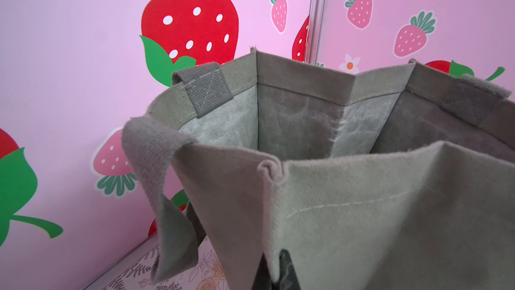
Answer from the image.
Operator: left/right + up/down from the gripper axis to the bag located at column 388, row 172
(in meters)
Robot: 0.048 m to the right, then 0.038 m up.
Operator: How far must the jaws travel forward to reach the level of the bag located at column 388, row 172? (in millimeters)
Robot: 9 mm.
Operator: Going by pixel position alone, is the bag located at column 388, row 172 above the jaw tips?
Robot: Yes.
